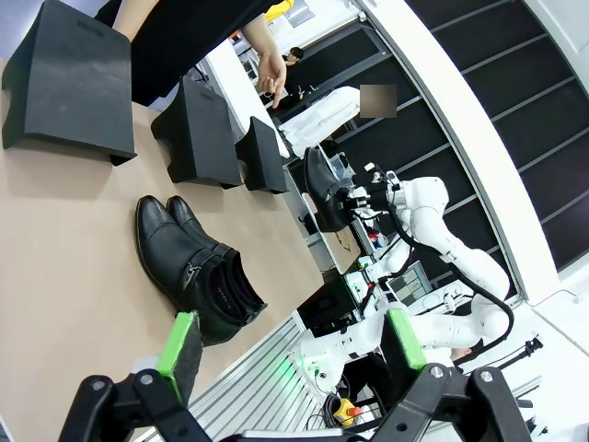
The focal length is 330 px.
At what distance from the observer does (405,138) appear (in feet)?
15.430

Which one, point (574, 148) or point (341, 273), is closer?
point (341, 273)

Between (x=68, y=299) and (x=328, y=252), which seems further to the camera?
(x=328, y=252)

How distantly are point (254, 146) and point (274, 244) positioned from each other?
1.034ft

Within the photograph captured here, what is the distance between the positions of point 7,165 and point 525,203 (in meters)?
4.983

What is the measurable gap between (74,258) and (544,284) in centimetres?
513.3

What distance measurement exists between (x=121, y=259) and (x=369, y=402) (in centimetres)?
255.9

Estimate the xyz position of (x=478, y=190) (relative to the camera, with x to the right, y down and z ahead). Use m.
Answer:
(2.643, -0.515, 4.288)

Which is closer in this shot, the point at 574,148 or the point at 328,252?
the point at 328,252

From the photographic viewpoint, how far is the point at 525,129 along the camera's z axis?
370.1cm

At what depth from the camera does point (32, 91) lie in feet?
0.996

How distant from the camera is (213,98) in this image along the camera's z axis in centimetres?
79.0

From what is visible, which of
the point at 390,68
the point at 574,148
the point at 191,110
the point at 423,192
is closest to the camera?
the point at 191,110

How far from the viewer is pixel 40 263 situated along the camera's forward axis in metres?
0.318

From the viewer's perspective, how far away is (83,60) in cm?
39.4

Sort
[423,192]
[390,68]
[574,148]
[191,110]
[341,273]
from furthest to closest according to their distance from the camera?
[390,68]
[574,148]
[341,273]
[423,192]
[191,110]

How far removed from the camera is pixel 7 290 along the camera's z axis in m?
0.263

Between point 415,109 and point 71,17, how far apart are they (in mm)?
4946

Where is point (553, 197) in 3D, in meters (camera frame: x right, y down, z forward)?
(3.627, -0.399, 3.662)

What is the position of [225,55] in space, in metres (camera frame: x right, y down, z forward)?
(-0.366, -0.913, 1.608)

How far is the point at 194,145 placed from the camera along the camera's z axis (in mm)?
670

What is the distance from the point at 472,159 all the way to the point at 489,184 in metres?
0.411

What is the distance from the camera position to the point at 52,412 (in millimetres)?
243
